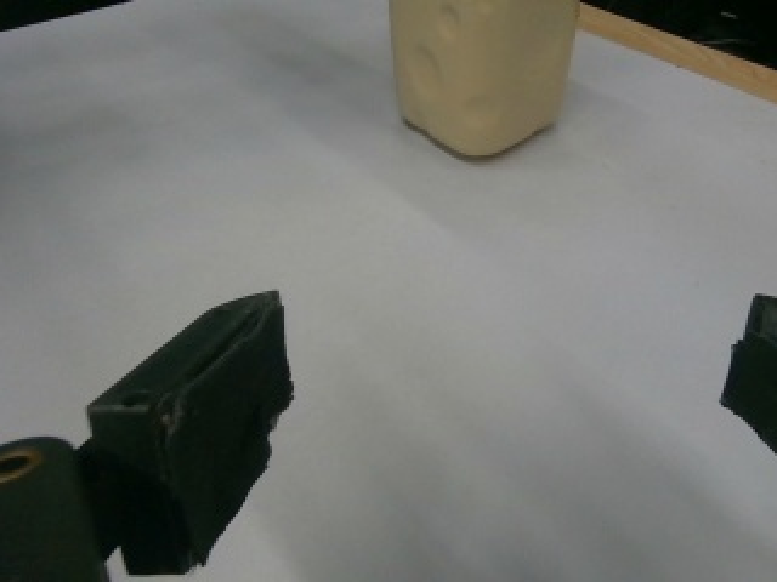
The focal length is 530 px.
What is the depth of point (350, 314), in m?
0.232
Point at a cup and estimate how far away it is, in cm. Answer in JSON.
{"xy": [484, 71], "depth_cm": 26.1}
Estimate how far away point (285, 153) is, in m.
0.311
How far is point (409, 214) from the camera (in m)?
0.277
